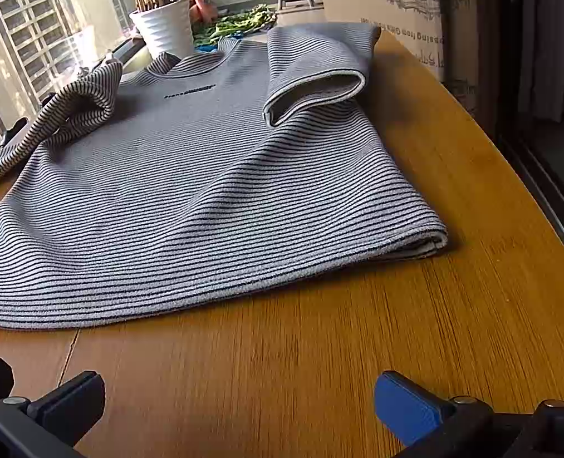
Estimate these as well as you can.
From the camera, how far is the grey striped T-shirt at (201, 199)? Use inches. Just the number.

9.7

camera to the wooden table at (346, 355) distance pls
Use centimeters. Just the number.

16.6

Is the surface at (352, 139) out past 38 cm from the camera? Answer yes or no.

no

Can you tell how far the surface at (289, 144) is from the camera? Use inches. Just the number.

11.0

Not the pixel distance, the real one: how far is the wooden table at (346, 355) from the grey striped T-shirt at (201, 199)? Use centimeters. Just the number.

13.0

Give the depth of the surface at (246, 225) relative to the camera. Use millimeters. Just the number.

230

